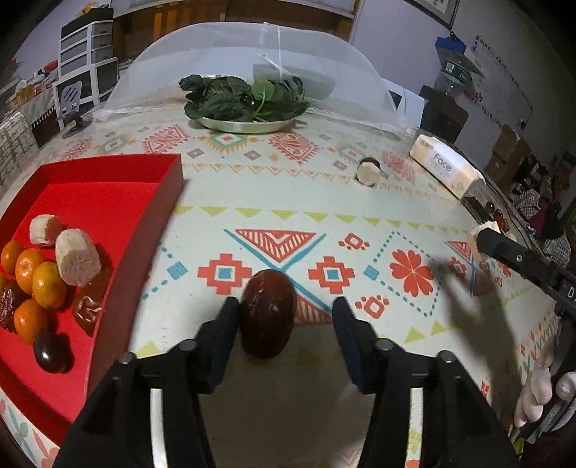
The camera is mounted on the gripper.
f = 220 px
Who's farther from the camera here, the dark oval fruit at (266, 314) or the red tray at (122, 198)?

The red tray, by depth.

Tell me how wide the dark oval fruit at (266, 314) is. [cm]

3.0 cm, roughly.

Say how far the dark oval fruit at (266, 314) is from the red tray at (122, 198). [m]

I get 0.178 m.

